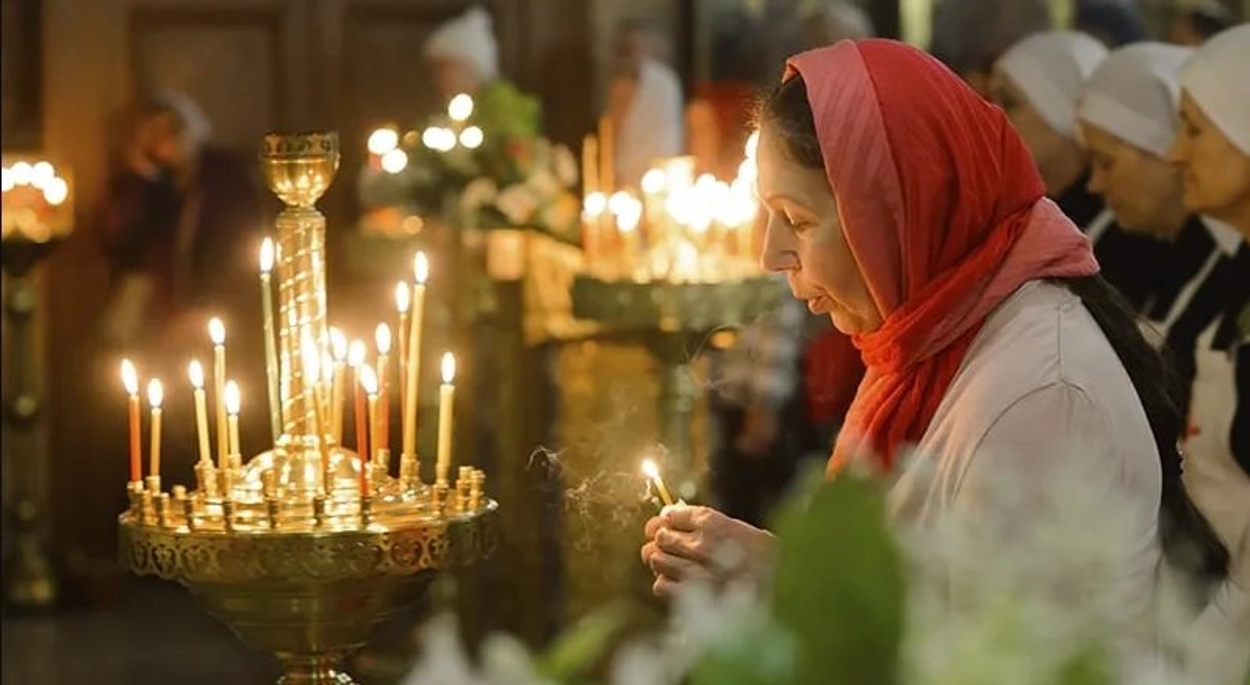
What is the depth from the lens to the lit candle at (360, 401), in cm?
408.2
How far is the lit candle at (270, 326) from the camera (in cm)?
422.0
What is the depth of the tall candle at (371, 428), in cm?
411.3
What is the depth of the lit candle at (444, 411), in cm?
420.3
